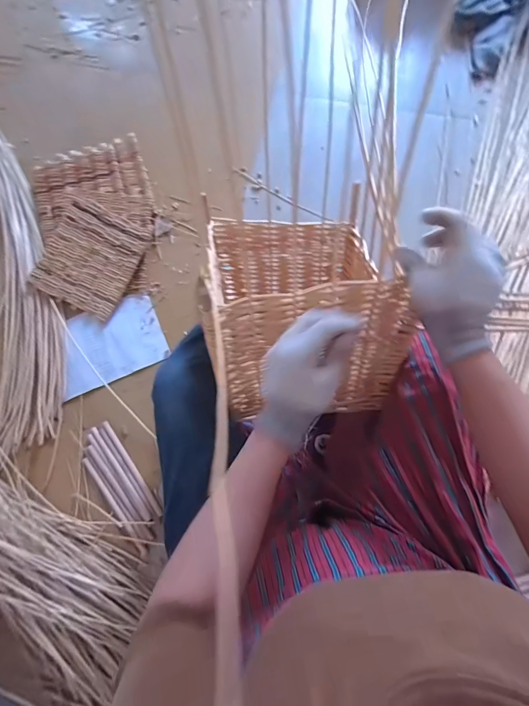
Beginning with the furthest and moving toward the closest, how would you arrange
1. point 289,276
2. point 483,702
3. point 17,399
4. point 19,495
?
point 17,399 → point 19,495 → point 289,276 → point 483,702

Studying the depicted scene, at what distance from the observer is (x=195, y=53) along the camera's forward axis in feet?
3.84

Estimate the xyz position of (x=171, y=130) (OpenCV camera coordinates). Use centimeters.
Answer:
(-29.4, -70.3, 111.7)

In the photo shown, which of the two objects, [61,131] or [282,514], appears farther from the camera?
[61,131]

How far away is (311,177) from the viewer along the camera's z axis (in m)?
1.12

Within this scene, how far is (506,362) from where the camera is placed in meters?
0.85

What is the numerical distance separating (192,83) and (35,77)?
54.2 centimetres

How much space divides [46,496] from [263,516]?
728 millimetres

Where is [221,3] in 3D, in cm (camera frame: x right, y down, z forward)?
(-14.6, -119.8, 121.1)

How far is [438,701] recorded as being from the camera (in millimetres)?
175

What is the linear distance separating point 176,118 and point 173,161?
6.22 inches

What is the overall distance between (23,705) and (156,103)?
5.224 feet

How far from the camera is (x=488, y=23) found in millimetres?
1122

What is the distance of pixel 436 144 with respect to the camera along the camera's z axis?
1064 mm

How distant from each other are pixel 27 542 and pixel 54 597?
0.439 ft

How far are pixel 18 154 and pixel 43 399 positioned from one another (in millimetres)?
799

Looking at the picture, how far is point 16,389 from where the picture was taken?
92.9 centimetres

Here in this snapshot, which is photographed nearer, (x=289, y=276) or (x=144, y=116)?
(x=289, y=276)

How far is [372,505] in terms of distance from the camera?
0.51 m

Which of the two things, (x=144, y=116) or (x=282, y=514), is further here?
(x=144, y=116)

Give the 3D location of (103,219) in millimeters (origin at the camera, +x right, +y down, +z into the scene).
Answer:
(-451, -375, 993)

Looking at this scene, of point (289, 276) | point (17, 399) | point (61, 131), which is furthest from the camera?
point (61, 131)

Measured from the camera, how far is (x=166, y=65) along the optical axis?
1170 mm
